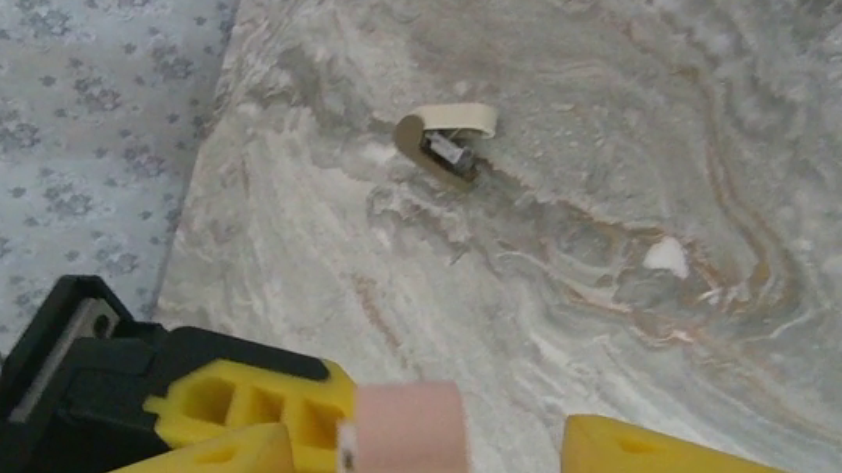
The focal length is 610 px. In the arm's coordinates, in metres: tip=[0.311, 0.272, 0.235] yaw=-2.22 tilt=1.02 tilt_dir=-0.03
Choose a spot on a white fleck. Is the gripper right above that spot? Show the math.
White fleck: at (666, 255)
Going straight down, the gripper lands at: (427, 448)
Gap right in the picture ≈ -0.042 m, ignoring height (the point only appears right of the landing spot because of the viewpoint)
Gap up in the picture ≈ 0.079 m
Picture right, in the arm's axes = (cos(yaw), sin(yaw)) = (cos(-2.22), sin(-2.22)) = (-0.605, -0.797)
Picture up, in the arm's axes = (-sin(yaw), cos(yaw)) = (0.797, -0.605)
Move = gap right · picture right + gap up · picture up = -0.042 · (-0.605, -0.797) + 0.079 · (0.797, -0.605) = (0.088, -0.014) m
Goal = tip + move = (0.311, 0.272) + (0.088, -0.014) = (0.399, 0.258) m
Distance to move = √(0.088² + (-0.014)²) = 0.089 m
Lined up (within 0.02 m)? 0.089 ≥ 0.02, so no
